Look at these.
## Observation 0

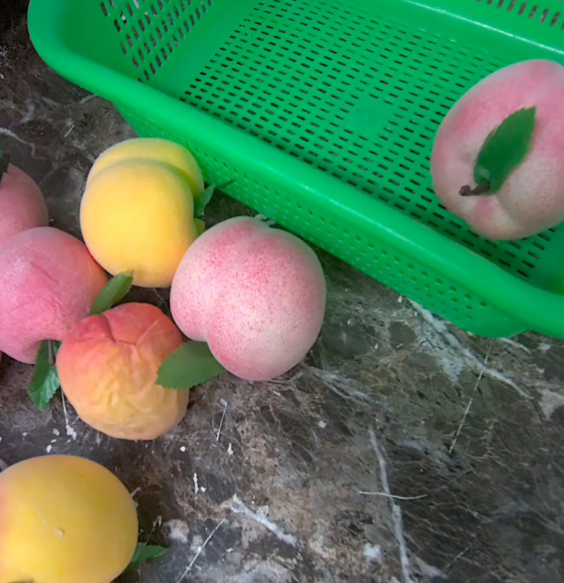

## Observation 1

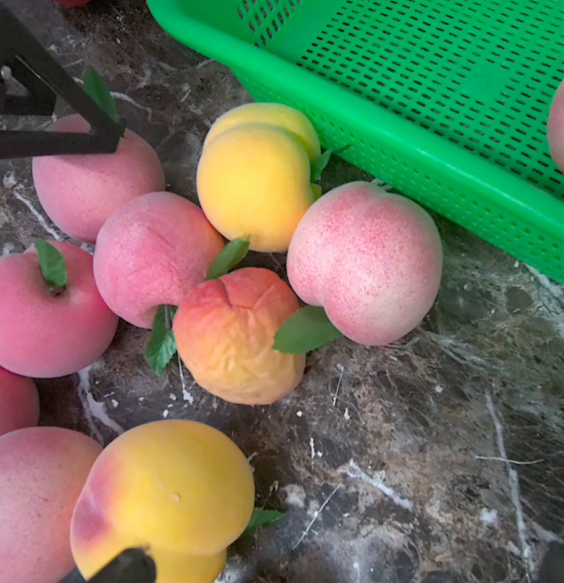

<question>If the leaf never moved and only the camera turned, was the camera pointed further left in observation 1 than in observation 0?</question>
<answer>yes</answer>
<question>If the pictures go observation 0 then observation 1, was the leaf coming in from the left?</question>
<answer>yes</answer>
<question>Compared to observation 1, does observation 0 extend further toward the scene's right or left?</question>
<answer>right</answer>
